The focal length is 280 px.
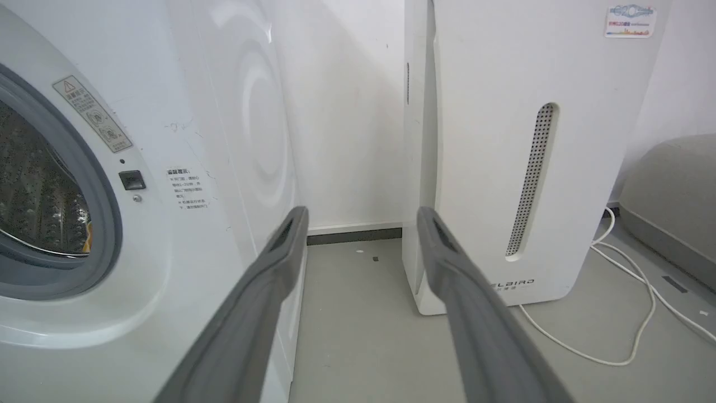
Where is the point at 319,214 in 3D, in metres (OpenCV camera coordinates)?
(-0.126, 0.053, 0.920)

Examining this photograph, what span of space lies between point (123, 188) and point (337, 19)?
1.966ft

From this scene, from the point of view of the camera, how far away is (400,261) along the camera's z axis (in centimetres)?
86.8

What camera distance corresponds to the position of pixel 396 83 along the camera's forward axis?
0.740 metres

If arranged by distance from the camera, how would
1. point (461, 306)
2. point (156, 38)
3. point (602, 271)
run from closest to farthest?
point (461, 306)
point (156, 38)
point (602, 271)

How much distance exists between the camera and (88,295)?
37.1cm

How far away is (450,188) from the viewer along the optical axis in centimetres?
48.4

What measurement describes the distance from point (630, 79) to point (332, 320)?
74.8 centimetres

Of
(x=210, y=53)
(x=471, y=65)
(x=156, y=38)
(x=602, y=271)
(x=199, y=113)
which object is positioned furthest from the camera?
(x=602, y=271)

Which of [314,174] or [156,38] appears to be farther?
[314,174]

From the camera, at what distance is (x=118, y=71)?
0.233 meters

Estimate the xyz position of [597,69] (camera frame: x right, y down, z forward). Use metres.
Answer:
(0.361, -0.194, 0.400)

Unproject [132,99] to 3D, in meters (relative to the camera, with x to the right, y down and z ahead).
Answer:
(-0.203, -0.090, 0.243)

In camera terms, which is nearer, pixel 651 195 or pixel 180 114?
pixel 180 114

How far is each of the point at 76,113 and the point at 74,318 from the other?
32.3 cm

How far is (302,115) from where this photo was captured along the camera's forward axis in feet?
2.513

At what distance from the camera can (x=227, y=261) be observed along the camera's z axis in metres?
0.333

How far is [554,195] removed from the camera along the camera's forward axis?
0.500 meters

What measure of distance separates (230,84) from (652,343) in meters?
0.949

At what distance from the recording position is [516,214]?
51.9 cm

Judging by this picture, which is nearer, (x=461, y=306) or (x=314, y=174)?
(x=461, y=306)

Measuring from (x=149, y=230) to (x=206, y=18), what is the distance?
25.1 centimetres

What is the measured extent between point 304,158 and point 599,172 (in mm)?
687
